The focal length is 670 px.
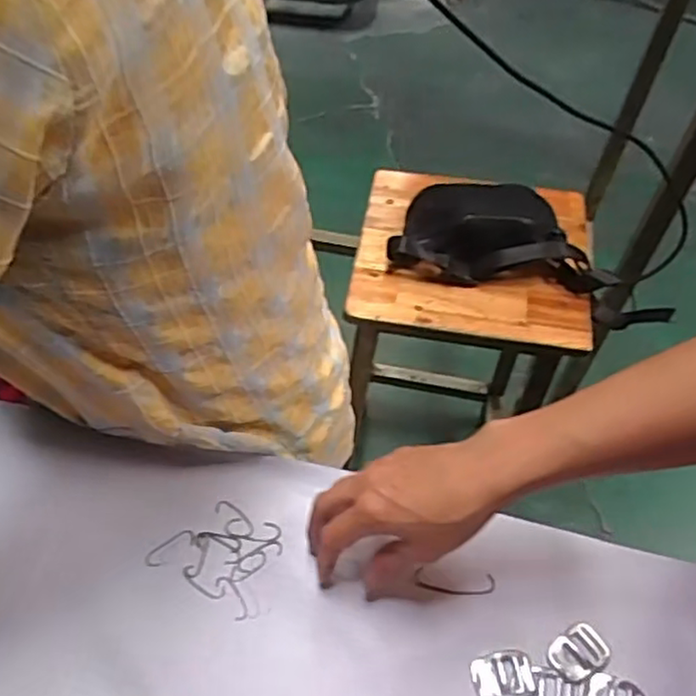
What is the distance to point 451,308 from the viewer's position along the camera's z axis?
874 mm

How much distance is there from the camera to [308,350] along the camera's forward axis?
509 mm

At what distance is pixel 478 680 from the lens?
42.9cm

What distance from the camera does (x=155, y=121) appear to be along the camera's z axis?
0.290 metres

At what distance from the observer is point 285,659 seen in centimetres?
43.0

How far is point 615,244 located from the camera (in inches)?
79.04

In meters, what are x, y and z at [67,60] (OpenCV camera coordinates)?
(-0.105, -0.106, 0.246)

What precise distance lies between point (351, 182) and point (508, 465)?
6.148 ft

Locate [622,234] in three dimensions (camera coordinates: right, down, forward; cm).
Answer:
(77.8, -32.2, 200.7)

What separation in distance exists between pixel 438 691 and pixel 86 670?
231 mm

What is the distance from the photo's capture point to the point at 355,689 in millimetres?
422

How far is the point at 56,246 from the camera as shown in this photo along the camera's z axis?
32.7cm

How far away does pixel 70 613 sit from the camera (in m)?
0.442

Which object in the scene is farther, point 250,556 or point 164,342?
point 250,556

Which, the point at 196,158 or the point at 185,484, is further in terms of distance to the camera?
the point at 185,484

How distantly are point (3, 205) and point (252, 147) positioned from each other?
0.140 m

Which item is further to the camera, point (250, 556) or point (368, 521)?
point (250, 556)

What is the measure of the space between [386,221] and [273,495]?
1.836ft

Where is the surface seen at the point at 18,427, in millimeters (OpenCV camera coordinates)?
(-268, 64, 520)

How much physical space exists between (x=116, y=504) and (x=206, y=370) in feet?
0.469

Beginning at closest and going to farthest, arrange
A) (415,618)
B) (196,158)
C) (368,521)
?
(196,158), (368,521), (415,618)

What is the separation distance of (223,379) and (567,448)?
219 millimetres

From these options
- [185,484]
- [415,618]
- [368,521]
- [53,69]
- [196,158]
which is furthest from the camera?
[185,484]
